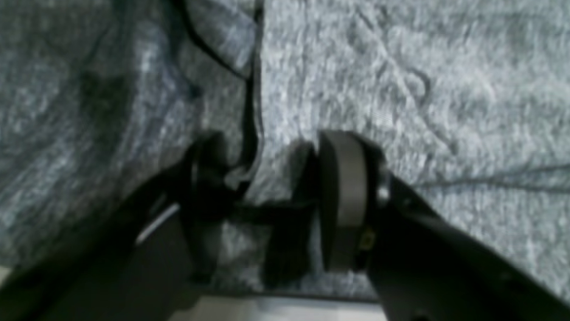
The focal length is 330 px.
Question: Would you say point (406, 6) or point (123, 43) is farther from the camera?
Answer: Point (406, 6)

Question: Range to point (333, 99)?
Answer: 4.9 inches

Question: Work out which of point (514, 151) and point (402, 316) is closer to the camera.
Answer: Point (402, 316)

Question: what is distance between point (402, 316) and point (491, 120)
Answer: 3.7 inches

Question: From this vantage point, how far off is point (491, 120)?
Answer: 5.3 inches

Question: distance from point (514, 151) to point (406, 6)?
Answer: 2.9 inches

Question: what depth is point (58, 263) at
Answer: 2.4 inches

